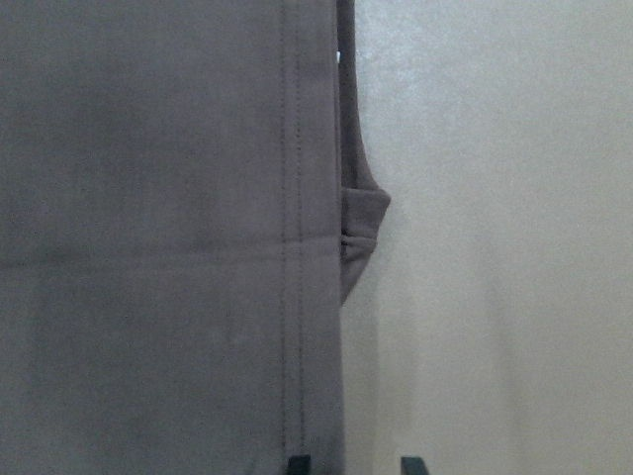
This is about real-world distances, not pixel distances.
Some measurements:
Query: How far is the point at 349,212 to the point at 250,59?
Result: Looks like 7.3 centimeters.
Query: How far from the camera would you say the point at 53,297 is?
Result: Maybe 16.1 centimeters.
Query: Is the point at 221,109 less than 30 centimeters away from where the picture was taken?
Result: yes
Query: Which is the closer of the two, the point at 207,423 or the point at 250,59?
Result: The nearer one is the point at 207,423.
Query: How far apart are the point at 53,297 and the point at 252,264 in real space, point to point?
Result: ~7.0 centimeters
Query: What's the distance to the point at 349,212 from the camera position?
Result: 17.7 centimeters or so.
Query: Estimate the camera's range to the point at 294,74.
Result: Estimated at 18.4 centimeters.
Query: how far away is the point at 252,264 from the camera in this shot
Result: Looks like 16.8 centimeters.
